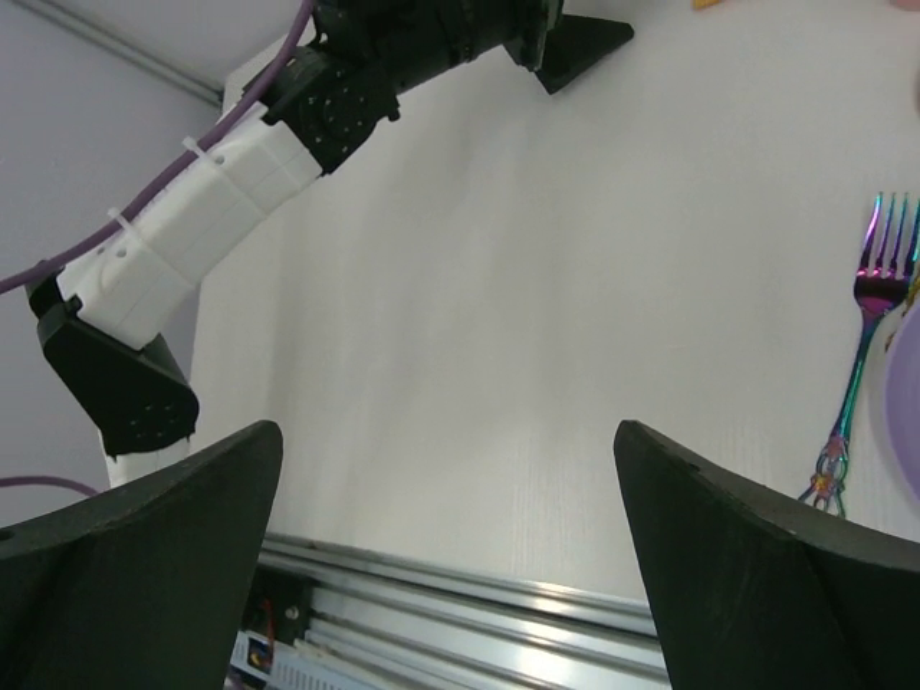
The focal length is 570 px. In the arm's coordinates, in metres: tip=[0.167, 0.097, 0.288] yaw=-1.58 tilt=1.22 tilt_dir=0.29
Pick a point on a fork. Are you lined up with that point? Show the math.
Fork: pixel (863, 360)
Where the gripper would land if it went straight down: (722, 464)
Gap right in the picture ~ 0.084 m
Gap up in the picture ~ 0.058 m
Picture right, in the arm's axes = (cos(yaw), sin(yaw)) = (cos(-1.58), sin(-1.58)) = (-0.009, -1.000)
Picture up, in the arm's axes = (-sin(yaw), cos(yaw)) = (1.000, -0.009)
Move = gap right * picture right + gap up * picture up = 0.084 * (-0.009, -1.000) + 0.058 * (1.000, -0.009) = (0.057, -0.085) m
New position = tip + move = (0.167, 0.097) + (0.057, -0.085) = (0.224, 0.012) m
Distance to move = sqrt(0.057**2 + (-0.085)**2) = 0.102 m
Lined up (within 0.02 m)? 0.102 >= 0.02, so no
